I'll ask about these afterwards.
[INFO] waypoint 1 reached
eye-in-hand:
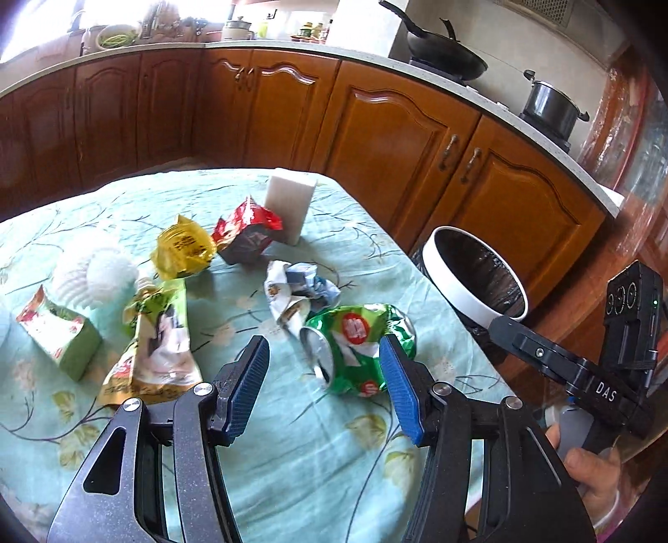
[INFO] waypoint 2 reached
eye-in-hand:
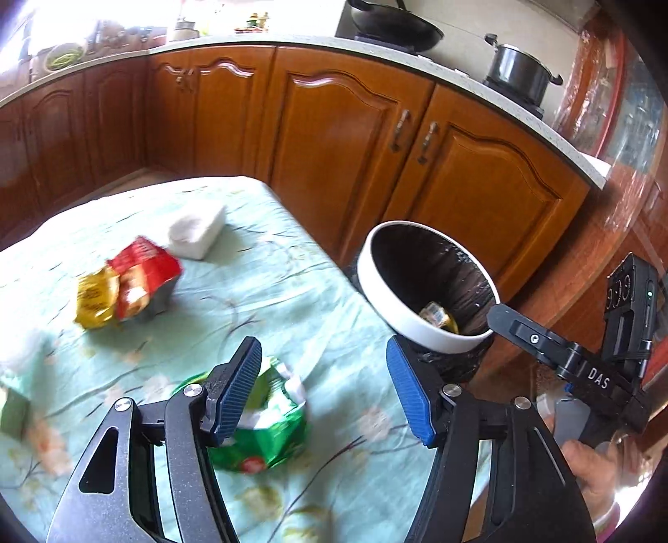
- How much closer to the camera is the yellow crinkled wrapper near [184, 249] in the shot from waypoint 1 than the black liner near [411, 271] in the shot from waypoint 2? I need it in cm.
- 20.3 cm.
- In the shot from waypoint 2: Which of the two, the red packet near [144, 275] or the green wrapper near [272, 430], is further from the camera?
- The red packet.
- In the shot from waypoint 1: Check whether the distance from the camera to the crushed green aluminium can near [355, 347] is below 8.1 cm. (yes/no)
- No.
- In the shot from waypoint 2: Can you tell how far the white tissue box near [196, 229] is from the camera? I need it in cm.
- 24.8 cm.
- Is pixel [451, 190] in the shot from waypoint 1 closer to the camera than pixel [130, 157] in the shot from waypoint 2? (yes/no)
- Yes.
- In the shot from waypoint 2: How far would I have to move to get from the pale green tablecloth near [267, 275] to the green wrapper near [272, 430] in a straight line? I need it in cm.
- 16.2 cm.
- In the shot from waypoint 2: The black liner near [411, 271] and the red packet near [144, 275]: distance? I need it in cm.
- 36.5 cm.
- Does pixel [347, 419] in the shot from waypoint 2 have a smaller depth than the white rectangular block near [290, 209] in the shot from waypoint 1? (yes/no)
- Yes.
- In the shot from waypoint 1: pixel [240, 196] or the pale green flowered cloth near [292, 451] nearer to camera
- The pale green flowered cloth near [292, 451].
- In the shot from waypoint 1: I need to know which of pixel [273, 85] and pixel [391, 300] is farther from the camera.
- Pixel [273, 85].
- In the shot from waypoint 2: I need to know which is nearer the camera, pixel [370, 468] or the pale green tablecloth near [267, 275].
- Pixel [370, 468].
